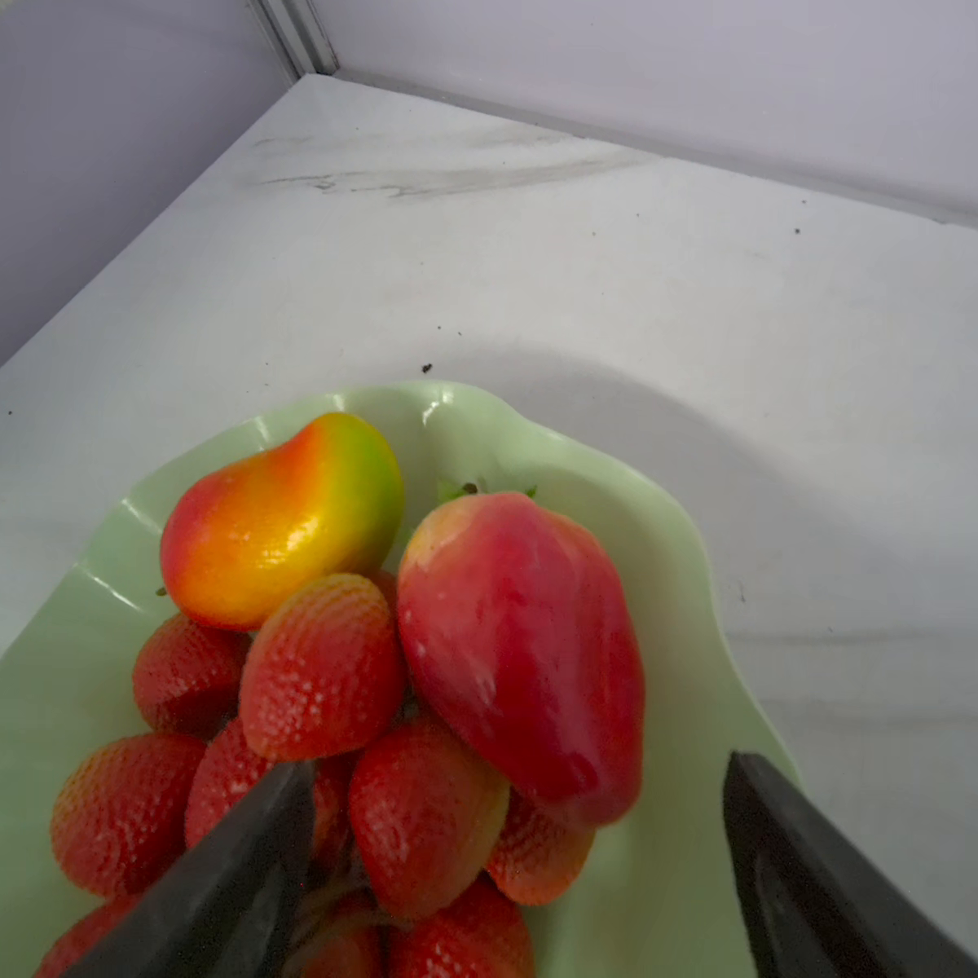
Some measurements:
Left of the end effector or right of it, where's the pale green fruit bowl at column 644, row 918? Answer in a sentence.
The side of the gripper that the pale green fruit bowl at column 644, row 918 is on is the right.

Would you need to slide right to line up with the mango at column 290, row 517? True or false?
false

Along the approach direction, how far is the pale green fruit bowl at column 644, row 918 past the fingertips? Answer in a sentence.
The forward distance from the fingertips along the gripper's pointing direction to the pale green fruit bowl at column 644, row 918 is 0.8 centimeters.

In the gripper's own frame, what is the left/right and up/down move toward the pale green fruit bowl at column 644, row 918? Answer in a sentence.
The in-plane displacement from the gripper axis to the pale green fruit bowl at column 644, row 918 amounts to 3.2 centimeters right and 5.5 centimeters down.

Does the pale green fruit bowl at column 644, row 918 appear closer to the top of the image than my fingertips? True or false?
False.

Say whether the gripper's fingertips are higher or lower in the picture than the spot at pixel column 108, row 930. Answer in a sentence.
In the picture, the gripper's fingertips appear higher than the spot at pixel column 108, row 930.

